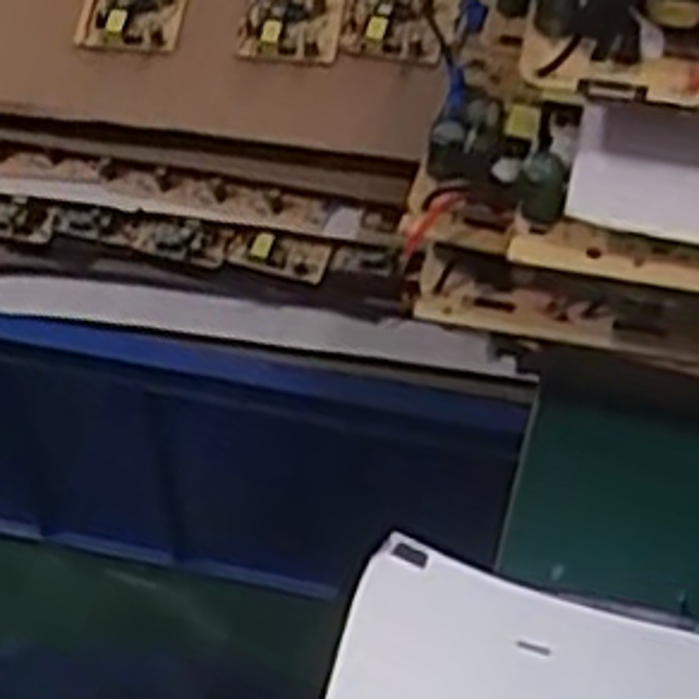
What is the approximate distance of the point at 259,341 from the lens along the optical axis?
88.6 cm

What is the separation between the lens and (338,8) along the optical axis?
2.751 ft

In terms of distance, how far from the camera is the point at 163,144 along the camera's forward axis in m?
0.81

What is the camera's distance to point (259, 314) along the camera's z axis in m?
0.88

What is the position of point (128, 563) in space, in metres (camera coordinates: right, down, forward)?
(-0.189, 0.183, 1.169)

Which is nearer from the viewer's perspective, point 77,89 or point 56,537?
point 77,89

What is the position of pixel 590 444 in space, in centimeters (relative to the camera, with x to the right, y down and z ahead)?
(6.5, 2.6, 38.1)

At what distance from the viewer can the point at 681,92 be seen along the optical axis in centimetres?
25.1

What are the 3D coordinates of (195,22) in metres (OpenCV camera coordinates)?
(-0.094, -0.199, 0.844)

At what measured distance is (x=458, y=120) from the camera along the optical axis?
12.50 inches

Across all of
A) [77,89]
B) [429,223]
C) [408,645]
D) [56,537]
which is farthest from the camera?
[56,537]

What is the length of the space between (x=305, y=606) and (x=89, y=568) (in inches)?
7.86

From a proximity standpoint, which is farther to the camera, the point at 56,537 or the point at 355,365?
the point at 56,537

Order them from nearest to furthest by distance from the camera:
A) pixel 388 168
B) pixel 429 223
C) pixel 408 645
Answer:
1. pixel 408 645
2. pixel 429 223
3. pixel 388 168

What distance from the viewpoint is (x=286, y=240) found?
32.51 inches

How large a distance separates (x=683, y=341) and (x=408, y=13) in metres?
0.55

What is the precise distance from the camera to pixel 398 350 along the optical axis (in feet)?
2.87

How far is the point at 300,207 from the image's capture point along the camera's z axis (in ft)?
2.68

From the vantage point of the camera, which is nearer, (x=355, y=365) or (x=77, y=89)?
(x=355, y=365)

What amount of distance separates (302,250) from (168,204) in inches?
3.39

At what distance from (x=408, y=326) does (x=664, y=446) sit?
496 millimetres

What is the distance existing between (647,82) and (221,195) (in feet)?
1.93

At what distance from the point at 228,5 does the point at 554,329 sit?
1.868ft
